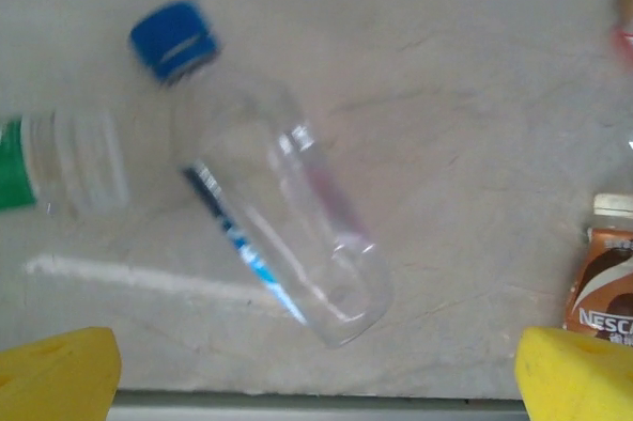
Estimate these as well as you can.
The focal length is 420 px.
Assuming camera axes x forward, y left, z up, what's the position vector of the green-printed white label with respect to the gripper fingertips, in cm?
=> (4.3, 10.2, 3.6)
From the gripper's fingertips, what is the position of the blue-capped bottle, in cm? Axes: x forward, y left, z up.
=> (12.4, 3.4, 5.3)
